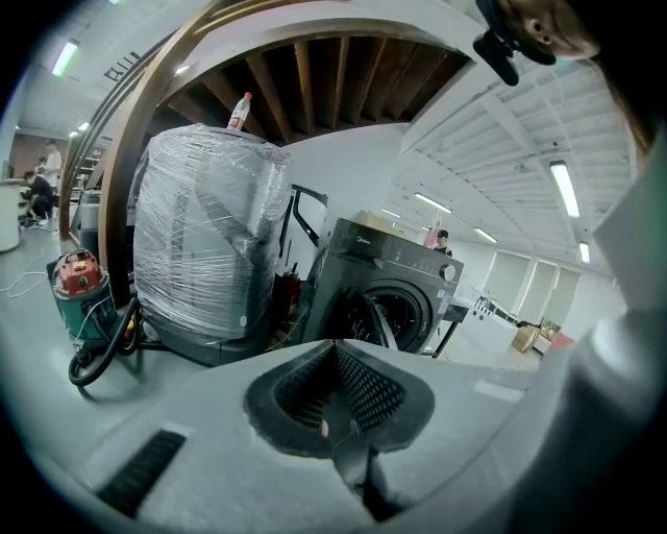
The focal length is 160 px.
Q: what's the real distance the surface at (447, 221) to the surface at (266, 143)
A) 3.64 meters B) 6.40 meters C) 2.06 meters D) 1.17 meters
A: B
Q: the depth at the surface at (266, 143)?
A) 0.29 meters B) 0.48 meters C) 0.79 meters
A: B
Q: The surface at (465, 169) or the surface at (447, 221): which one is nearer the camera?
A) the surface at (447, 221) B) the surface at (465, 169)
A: B
